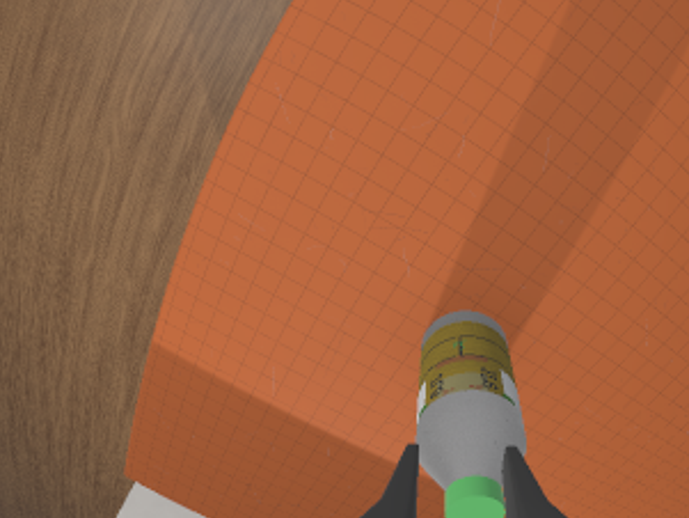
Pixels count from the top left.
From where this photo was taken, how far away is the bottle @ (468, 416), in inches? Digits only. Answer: 9.1
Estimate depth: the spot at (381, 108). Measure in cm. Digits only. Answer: 28.6
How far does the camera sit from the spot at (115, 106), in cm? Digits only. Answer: 115.3
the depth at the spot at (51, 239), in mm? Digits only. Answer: 1350
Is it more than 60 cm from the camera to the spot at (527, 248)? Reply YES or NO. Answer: NO
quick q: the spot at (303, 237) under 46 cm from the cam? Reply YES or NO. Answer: YES
